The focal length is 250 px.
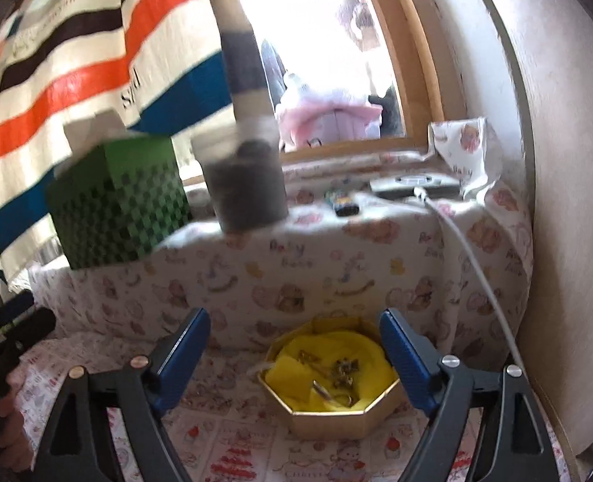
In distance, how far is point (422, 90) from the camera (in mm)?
277

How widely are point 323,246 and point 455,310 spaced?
14.1 cm

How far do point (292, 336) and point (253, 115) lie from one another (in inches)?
8.64

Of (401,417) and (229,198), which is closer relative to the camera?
(401,417)

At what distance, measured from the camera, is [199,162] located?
0.735 feet

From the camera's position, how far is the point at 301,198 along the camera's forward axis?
0.993ft

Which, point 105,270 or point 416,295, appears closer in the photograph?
point 416,295

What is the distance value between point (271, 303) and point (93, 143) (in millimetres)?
270

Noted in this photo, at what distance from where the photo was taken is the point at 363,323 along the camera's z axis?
0.760 feet

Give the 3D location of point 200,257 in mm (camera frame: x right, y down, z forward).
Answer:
(-96, 17, 235)

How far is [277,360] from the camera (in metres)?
0.176

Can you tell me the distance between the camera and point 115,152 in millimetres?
191

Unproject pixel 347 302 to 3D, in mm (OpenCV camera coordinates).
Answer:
(48, 58, 227)

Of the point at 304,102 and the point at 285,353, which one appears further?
the point at 304,102

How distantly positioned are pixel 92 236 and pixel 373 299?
1.045 feet

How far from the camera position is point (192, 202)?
33.1 cm

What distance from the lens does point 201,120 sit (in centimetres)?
25.3

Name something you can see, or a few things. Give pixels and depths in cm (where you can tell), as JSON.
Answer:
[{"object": "worktop", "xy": [256, 452], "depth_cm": 14.4}, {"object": "cartoon-print cloth", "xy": [337, 277], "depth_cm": 21.4}, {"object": "plain pale wall", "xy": [560, 213]}, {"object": "wood-framed window", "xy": [337, 64]}, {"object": "striped curtain", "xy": [75, 64]}]
